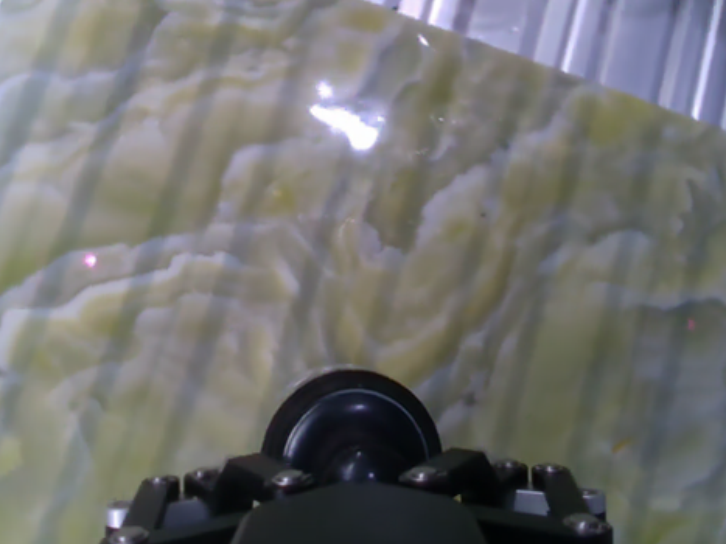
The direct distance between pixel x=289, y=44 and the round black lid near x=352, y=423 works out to 231 millimeters.
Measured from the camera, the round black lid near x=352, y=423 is 223 millimeters away.
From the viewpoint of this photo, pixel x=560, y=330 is 377 millimeters away.
